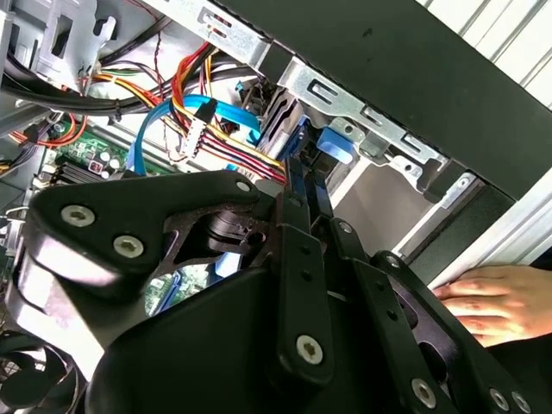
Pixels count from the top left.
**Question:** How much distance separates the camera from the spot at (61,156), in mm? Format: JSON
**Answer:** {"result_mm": 302}

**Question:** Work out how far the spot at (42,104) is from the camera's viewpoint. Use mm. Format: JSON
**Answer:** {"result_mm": 208}

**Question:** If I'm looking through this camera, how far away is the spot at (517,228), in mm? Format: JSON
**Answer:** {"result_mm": 380}

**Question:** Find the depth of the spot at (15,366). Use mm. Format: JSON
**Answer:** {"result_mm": 331}

